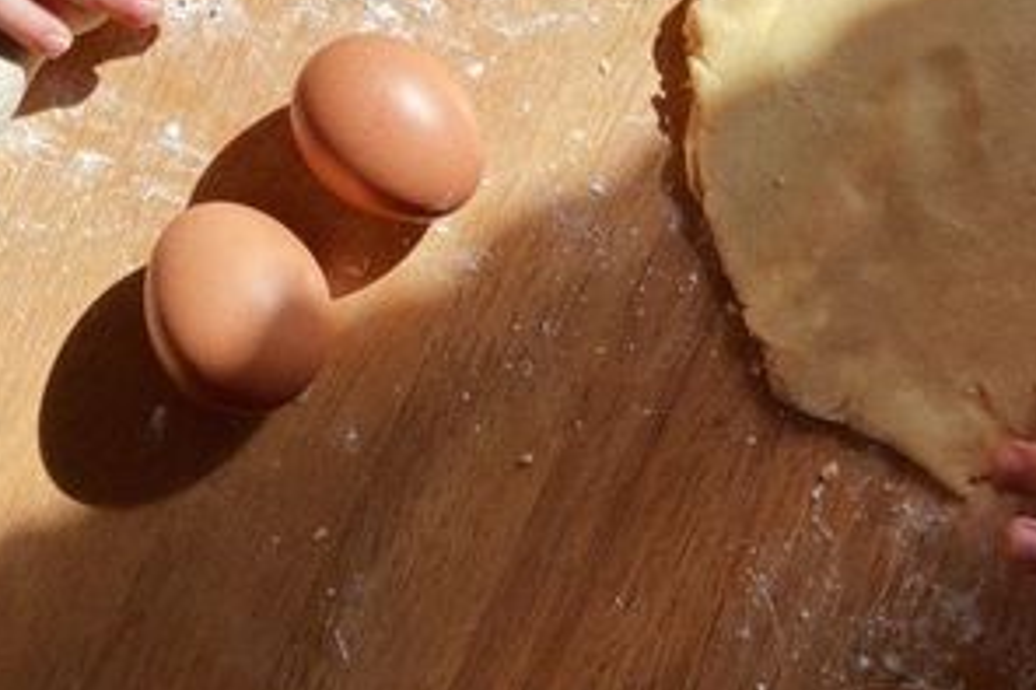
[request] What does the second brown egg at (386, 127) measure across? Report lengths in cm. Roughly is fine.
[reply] ~4 cm
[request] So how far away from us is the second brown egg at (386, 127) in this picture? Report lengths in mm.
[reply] ~862 mm
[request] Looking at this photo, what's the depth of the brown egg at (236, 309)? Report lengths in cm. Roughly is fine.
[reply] ~85 cm
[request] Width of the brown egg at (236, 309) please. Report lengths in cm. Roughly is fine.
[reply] ~5 cm
